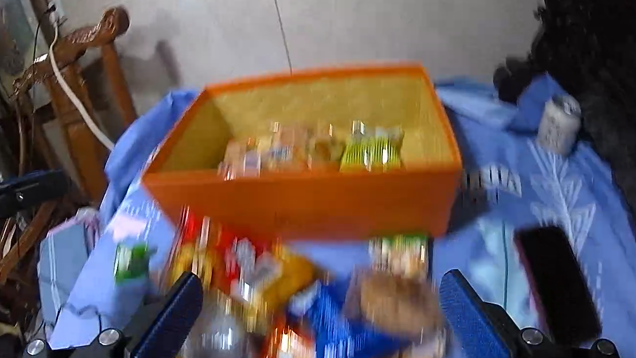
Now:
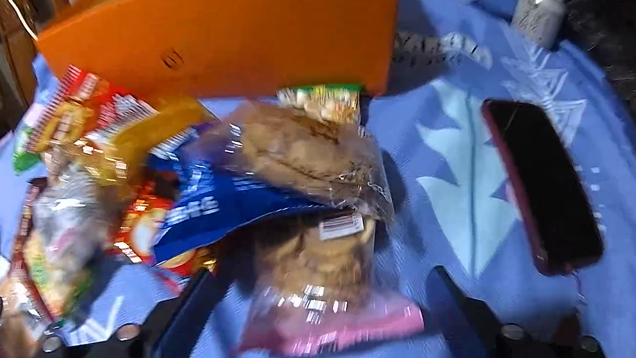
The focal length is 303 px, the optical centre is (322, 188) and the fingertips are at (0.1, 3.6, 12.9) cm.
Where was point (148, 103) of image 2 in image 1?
[265, 251]
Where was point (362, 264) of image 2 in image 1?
out of view
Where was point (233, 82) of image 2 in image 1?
[329, 234]
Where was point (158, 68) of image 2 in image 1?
[267, 221]
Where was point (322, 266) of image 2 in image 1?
out of view
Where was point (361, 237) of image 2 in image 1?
[437, 355]
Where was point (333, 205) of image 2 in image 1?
[421, 340]
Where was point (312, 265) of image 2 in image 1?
out of view
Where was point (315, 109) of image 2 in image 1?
[397, 259]
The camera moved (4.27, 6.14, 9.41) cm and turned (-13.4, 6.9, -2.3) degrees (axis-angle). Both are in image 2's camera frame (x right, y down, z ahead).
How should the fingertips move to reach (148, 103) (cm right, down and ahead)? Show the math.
In image 1: (265, 251)
Lens distortion: too large to triangulate
Depth ≈ 19.4 cm
Right of the camera ≈ -13.1 cm
Down from the camera ≈ -6.4 cm
Offset = (right, down, depth) - fingertips = (-13.1, -6.4, 19.4) - (0.1, 3.6, 12.9) = (-13.2, -10.0, 6.5) cm
Between the fingers? no
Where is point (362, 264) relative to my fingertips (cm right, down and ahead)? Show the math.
In image 1: out of view, so can't triangulate
Depth ≈ 14.0 cm
Right of the camera = (x - centre x) · depth / focal length = (362 - 322) · 14.0 / 303 = 1.8 cm
Down from the camera = (y - centre y) · depth / focal length = (264 - 188) · 14.0 / 303 = 3.5 cm
Offset = (right, down, depth) - fingertips = (1.8, 3.5, 14.0) - (0.1, 3.6, 12.9) = (1.7, -0.1, 1.1) cm
Between the fingers? maybe
